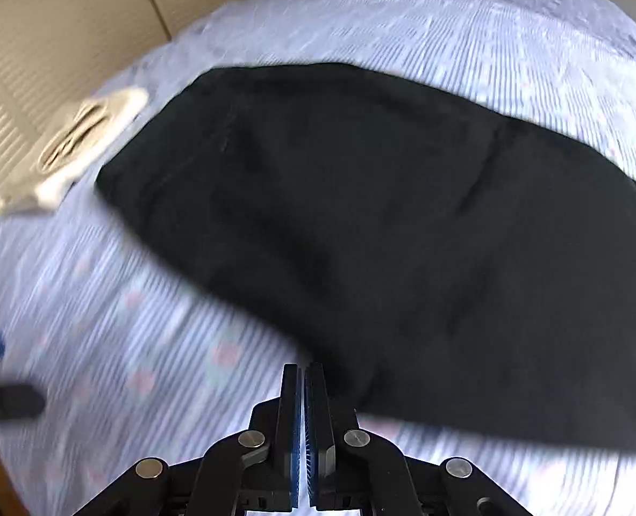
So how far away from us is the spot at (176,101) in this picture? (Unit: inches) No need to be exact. 13 inches.
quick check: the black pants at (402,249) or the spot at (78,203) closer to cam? The black pants at (402,249).
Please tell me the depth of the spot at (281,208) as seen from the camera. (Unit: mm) 222 millimetres.
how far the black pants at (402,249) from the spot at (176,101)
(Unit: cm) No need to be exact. 31 centimetres.
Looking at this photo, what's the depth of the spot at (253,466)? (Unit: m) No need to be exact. 0.07 metres.
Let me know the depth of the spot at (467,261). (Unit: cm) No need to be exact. 18 centimetres.
